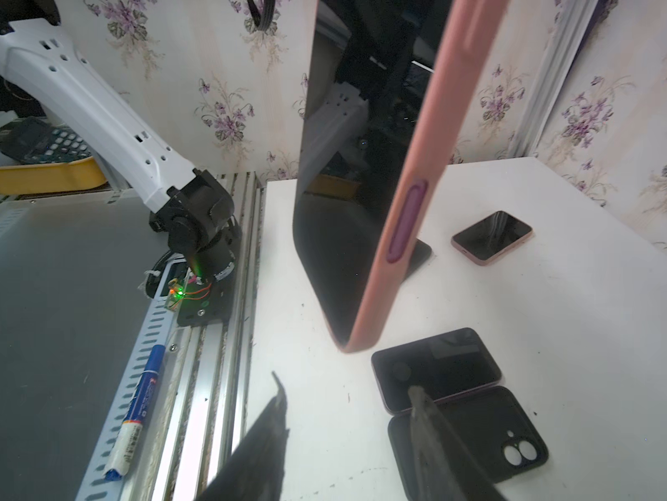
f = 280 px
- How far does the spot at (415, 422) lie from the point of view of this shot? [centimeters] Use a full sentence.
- The spot at (415, 422) sits 9.1 cm from the camera.
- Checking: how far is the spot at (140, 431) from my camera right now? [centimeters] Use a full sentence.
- The spot at (140, 431) is at a depth of 29.9 cm.
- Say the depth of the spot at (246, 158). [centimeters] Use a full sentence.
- In camera coordinates, the spot at (246, 158) has a depth of 69.0 cm.
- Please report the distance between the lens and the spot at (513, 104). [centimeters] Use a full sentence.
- The spot at (513, 104) appears at a camera distance of 69.6 cm.
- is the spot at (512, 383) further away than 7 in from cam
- yes
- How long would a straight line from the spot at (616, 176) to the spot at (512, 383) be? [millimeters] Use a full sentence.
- From the spot at (616, 176) to the spot at (512, 383) it is 527 mm.
